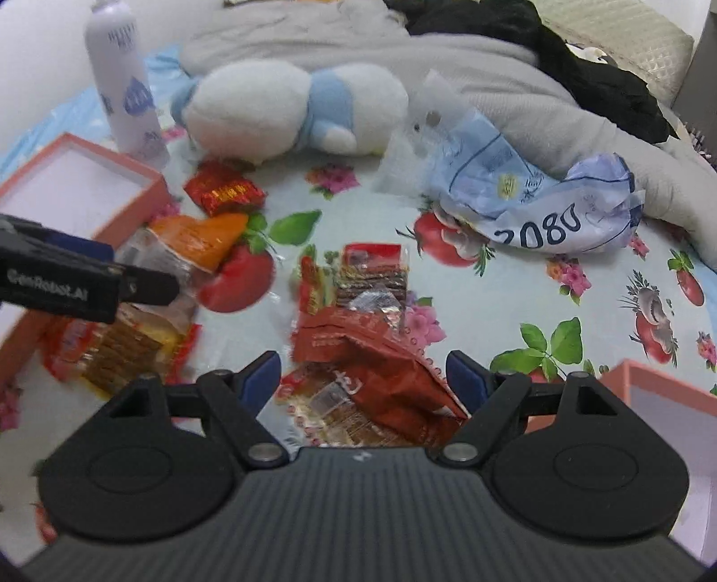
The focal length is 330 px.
point (252,85) camera distance: 25.1 centimeters
real distance point (356,216) to point (350,376): 15.7 centimeters
point (360,331) or point (356,216) in front: point (360,331)
